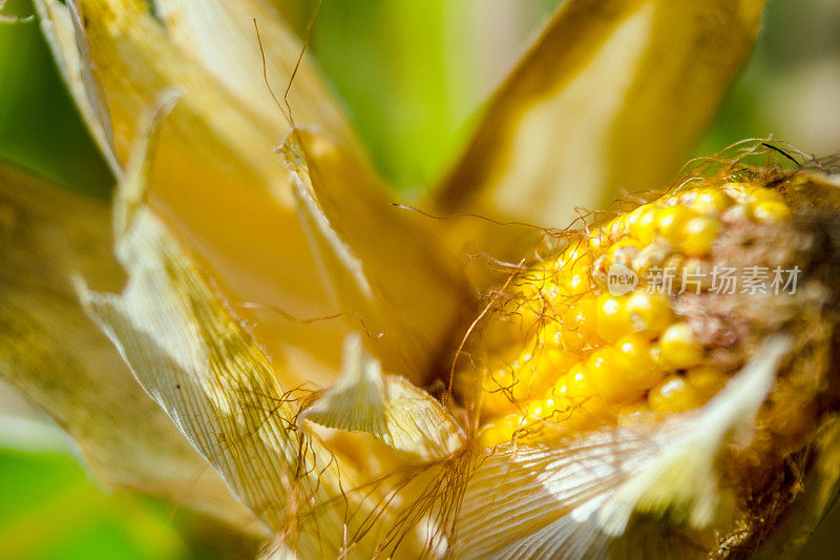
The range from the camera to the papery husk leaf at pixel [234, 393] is 12.3 cm.
